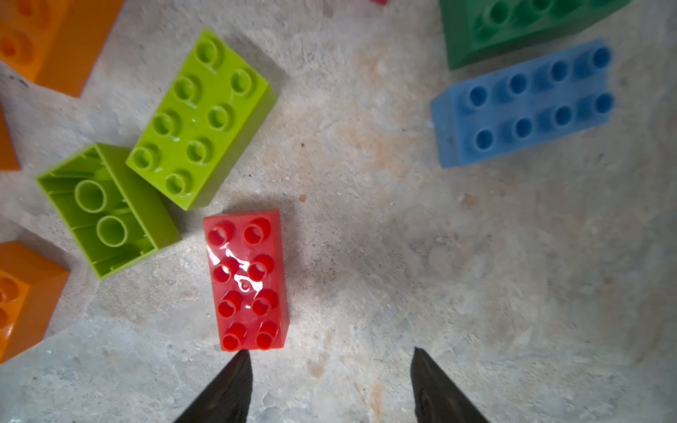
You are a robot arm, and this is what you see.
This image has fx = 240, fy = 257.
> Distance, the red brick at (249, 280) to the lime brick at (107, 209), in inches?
2.8 in
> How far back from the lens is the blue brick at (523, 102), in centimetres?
10.1 cm
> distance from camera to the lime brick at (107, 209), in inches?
4.2 in
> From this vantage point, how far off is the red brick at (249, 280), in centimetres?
11.1 cm
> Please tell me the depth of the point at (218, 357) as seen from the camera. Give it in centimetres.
13.9 cm
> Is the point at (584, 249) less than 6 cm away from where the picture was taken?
no
